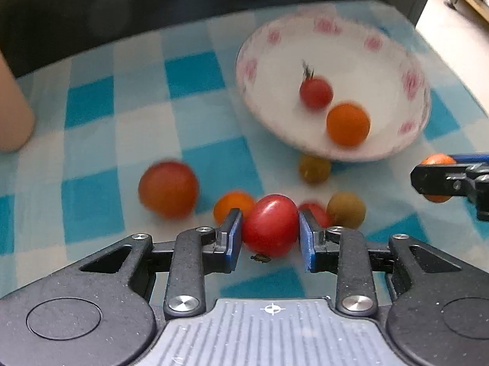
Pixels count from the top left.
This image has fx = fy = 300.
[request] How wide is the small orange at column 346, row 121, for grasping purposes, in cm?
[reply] 3.6
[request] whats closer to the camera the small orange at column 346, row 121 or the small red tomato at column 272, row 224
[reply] small red tomato
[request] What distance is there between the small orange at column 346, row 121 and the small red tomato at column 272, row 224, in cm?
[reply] 12.1
